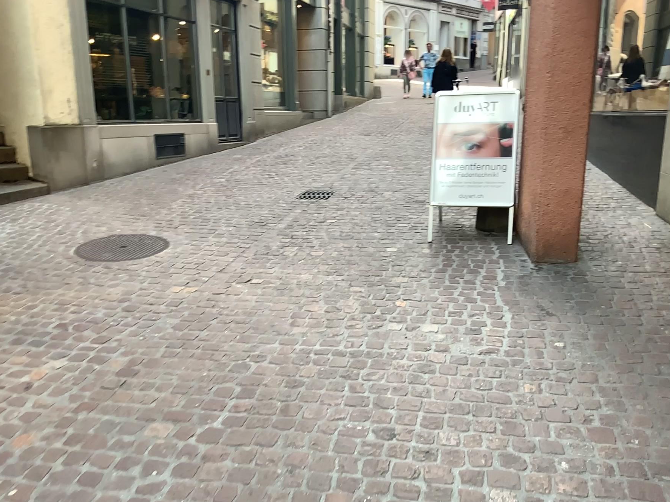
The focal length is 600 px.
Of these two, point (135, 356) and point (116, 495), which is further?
point (135, 356)

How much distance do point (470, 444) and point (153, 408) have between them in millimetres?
1363

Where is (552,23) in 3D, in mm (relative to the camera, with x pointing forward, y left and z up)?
(3766, -1351, 1416)

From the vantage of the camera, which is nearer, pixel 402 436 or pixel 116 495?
pixel 116 495

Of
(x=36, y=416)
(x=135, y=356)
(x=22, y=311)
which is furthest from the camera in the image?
(x=22, y=311)

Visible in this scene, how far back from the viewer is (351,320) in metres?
3.45

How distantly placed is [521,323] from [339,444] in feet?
4.68

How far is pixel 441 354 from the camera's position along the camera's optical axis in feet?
9.79

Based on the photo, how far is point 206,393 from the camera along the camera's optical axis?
8.98 feet

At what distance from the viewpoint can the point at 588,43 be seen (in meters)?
3.78

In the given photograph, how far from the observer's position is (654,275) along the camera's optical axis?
384 centimetres

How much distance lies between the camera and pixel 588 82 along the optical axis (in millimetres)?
3857

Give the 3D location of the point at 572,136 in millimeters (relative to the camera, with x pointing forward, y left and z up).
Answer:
(3880, -1523, 735)

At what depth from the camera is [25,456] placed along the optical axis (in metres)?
2.35

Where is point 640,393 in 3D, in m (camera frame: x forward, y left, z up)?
(2.55, -1.29, -0.61)

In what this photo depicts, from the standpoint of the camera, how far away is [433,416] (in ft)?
8.09

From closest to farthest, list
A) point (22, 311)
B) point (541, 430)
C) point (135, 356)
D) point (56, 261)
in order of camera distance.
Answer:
1. point (541, 430)
2. point (135, 356)
3. point (22, 311)
4. point (56, 261)

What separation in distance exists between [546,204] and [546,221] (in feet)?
0.38

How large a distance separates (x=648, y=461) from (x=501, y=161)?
9.27 feet

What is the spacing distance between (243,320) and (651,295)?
2.40m

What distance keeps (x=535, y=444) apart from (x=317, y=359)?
1141mm

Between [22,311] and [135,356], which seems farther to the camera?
[22,311]

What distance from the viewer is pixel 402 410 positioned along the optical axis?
2.52m
